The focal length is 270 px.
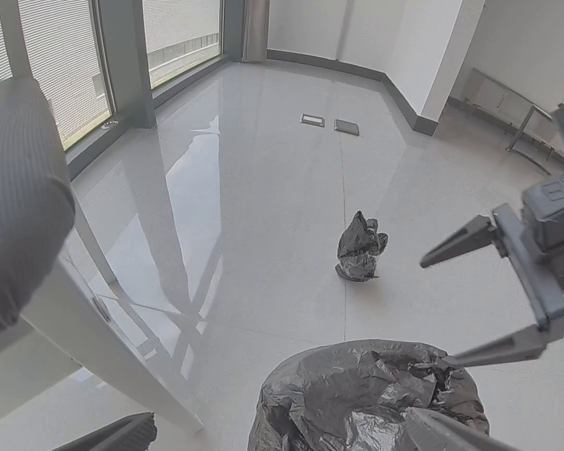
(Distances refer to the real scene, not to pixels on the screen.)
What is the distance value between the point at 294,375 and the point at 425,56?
6.362 ft

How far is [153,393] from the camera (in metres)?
0.170

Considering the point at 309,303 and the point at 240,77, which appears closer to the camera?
the point at 309,303

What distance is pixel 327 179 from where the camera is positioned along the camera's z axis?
929mm

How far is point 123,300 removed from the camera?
1.642 feet

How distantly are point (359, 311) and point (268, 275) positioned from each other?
0.713ft

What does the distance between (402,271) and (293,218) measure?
32.4cm

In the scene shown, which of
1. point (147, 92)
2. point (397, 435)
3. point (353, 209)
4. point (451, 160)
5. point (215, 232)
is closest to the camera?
point (397, 435)

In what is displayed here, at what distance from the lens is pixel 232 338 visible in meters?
0.476

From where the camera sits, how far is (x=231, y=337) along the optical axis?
18.82 inches

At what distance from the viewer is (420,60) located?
5.019 ft

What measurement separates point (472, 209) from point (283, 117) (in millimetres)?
935

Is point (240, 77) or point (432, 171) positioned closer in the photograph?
point (432, 171)

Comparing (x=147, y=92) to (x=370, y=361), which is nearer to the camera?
(x=370, y=361)

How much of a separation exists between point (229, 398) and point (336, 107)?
1571 mm

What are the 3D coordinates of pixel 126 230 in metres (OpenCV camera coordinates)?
(-0.405, -0.001, 0.645)

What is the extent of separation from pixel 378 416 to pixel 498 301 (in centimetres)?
71.8

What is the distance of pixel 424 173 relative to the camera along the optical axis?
1.103m

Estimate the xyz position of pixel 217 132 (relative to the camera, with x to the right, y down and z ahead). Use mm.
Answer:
(-263, -394, 1104)

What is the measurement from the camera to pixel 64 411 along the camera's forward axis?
1.025 feet

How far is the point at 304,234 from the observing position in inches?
27.92

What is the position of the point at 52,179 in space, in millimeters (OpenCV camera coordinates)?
(-70, -18, 68)

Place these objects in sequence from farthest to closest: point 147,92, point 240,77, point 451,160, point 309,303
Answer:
point 240,77 > point 451,160 > point 147,92 > point 309,303
